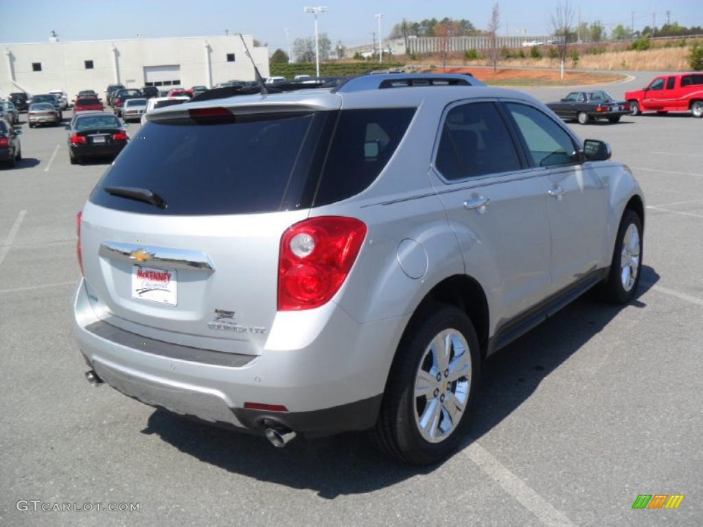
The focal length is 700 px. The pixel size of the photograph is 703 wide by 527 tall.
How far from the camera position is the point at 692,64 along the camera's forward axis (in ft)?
194

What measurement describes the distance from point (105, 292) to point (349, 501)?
1.60 metres

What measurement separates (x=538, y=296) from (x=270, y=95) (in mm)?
2110

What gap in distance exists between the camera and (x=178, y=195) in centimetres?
325

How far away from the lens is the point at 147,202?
332 centimetres

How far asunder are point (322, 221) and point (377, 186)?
0.41 metres

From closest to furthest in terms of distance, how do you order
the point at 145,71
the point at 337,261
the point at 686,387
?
the point at 337,261, the point at 686,387, the point at 145,71

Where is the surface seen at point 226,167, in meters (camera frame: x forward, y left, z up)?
(3.22, 0.58, 0.45)

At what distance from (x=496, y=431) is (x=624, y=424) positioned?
0.72 metres

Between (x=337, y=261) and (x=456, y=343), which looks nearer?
(x=337, y=261)

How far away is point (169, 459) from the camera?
3748 mm

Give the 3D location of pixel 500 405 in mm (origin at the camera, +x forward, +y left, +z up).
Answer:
(4211, -900, -863)

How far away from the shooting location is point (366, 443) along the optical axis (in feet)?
12.6

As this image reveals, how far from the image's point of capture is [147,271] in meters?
3.28

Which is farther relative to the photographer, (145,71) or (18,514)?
(145,71)

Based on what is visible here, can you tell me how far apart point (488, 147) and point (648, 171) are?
1182 cm

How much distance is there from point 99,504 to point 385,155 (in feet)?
7.15

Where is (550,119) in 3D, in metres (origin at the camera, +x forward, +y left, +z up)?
(5.04, -1.44, 1.05)

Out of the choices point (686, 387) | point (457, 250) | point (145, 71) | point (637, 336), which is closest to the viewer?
point (457, 250)

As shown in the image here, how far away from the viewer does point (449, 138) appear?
3.81 meters

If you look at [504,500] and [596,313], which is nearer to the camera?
[504,500]

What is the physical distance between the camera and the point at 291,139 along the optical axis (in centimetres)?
314

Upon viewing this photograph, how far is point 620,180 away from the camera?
5629 millimetres
